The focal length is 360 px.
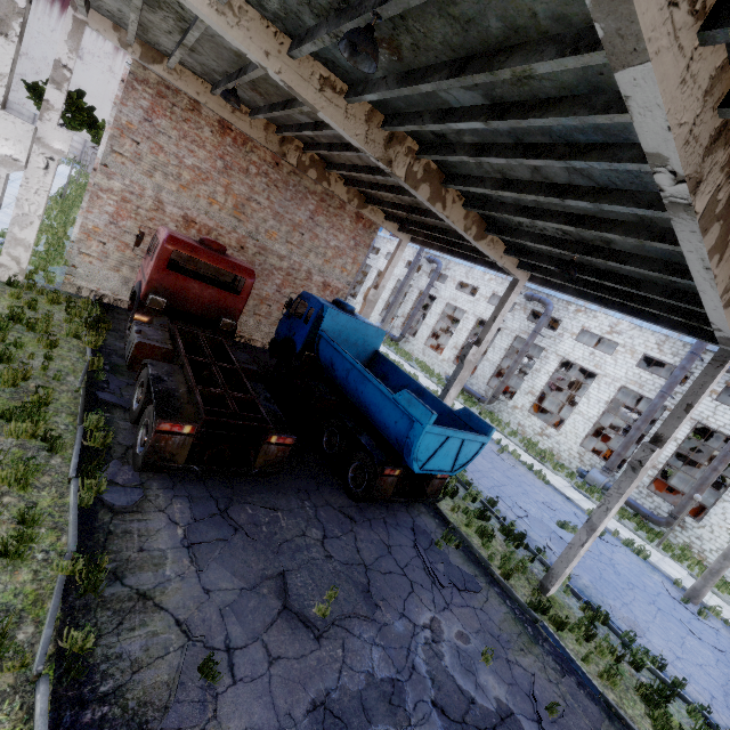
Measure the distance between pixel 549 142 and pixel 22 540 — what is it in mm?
9615

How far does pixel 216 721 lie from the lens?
420 cm

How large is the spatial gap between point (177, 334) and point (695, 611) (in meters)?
20.6

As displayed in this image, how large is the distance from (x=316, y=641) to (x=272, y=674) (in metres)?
0.88

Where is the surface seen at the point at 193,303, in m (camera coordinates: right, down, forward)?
(-5.32, -1.89, 11.30)

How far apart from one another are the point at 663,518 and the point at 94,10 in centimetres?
3284

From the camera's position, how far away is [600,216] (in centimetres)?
720

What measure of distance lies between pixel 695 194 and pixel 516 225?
6.14 meters

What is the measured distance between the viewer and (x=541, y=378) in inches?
1163

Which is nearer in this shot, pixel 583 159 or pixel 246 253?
pixel 583 159

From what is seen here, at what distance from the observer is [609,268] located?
9.12m

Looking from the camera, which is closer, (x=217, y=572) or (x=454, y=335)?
(x=217, y=572)

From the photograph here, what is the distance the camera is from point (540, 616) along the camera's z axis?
8922mm

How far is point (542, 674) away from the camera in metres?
7.25

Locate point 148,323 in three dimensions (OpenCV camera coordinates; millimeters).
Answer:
(-6338, -1221, 10703)

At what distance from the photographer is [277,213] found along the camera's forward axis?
1509cm

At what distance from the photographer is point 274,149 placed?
1330 centimetres

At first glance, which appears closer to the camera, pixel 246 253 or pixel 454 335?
pixel 246 253

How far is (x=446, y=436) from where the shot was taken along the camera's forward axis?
8.85m

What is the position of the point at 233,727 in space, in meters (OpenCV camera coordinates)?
(-1.52, 4.19, 4.22)

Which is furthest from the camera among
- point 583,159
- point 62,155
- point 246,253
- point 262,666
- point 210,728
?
point 246,253

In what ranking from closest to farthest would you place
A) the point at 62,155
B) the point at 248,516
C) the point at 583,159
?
the point at 583,159 → the point at 248,516 → the point at 62,155

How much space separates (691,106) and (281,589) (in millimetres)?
8036
